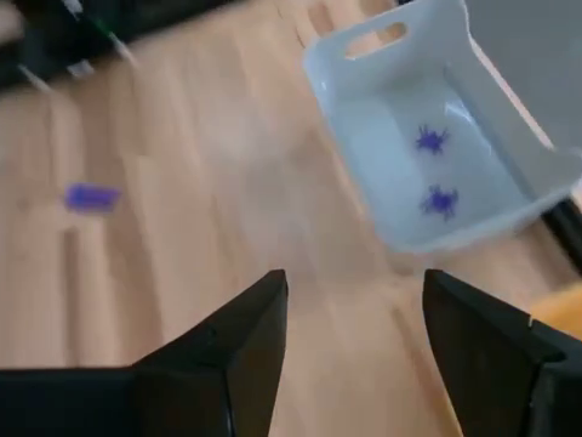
(1) Locate a purple trinket and estimate the distance from the camera (m). Format: JSON
Solution: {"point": [91, 196], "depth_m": 0.39}
(2) how far the grey bin at pixel 498,158 from gripper fingers
(in m) No need to be exact. Format: JSON
Solution: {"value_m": 0.26}
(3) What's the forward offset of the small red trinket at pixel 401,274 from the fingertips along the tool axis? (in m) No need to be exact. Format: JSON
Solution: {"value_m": null}
